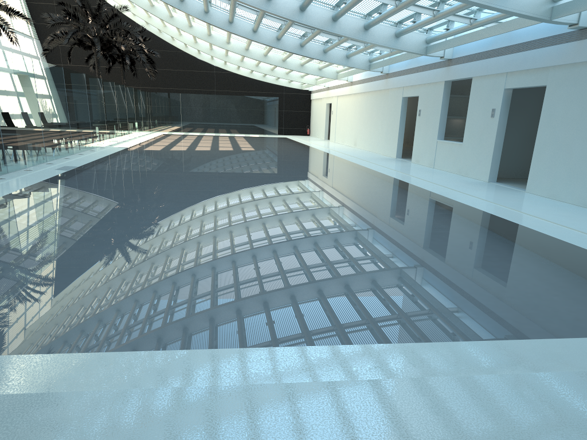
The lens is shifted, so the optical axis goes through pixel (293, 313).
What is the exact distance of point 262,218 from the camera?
7.85 m

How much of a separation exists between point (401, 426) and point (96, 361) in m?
1.95

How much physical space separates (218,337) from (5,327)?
5.18 feet

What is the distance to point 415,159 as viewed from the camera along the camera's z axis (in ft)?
59.2

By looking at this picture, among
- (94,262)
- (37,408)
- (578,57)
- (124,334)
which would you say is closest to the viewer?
(37,408)

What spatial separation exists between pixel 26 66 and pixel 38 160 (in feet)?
7.57

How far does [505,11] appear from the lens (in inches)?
364

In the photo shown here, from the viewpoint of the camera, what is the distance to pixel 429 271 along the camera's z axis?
5406 millimetres

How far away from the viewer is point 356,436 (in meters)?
2.50

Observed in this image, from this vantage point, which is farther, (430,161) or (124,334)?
(430,161)

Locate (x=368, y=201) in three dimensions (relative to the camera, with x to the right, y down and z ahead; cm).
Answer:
(148, -219, 981)

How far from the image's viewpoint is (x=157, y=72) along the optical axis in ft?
118

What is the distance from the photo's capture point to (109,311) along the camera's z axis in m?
4.04

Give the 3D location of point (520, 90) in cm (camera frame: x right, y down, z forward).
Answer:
(609, -599, 1343)

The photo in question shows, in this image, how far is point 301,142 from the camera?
30.2 meters

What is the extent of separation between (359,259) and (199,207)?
151 inches

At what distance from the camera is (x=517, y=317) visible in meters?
4.22

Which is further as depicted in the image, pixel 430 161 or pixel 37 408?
pixel 430 161

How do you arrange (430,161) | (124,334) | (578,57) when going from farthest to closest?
(430,161) > (578,57) > (124,334)

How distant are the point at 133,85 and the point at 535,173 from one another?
32.9 meters

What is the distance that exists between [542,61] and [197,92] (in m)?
30.8

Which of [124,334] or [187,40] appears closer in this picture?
[124,334]

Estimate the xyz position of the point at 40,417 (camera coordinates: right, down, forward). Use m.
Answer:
(-1.29, 0.54, 2.56)
